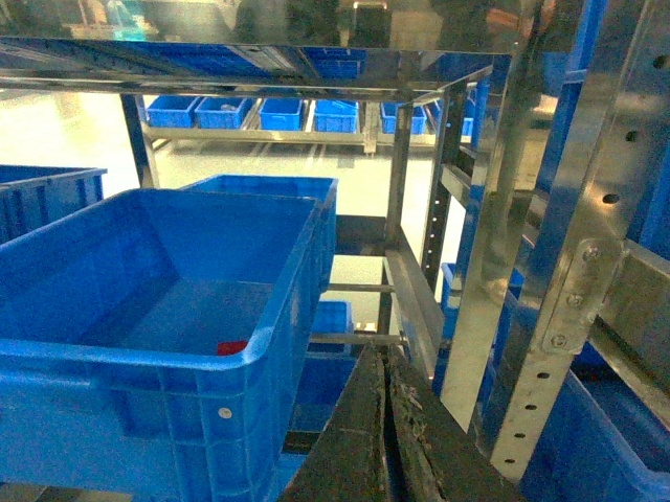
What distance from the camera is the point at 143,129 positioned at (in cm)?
103.3

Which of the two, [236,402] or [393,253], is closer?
[236,402]

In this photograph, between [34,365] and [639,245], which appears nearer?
[34,365]

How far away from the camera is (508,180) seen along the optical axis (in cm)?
30.2

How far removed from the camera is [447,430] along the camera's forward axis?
7.5 centimetres

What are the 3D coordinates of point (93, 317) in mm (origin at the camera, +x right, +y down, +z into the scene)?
(-357, 81, 604)

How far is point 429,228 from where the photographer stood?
3.493 ft

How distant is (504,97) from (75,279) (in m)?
0.56

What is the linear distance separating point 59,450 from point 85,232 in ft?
1.09

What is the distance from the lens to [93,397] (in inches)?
11.32

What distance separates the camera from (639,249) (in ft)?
1.19

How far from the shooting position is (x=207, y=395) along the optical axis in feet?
0.95

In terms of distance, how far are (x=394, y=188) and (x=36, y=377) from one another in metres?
0.89

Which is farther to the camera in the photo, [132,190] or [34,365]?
[132,190]

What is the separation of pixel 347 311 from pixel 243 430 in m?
0.99

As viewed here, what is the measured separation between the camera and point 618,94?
29.8cm

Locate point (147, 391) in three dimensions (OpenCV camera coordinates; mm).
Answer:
(-136, 92, 295)
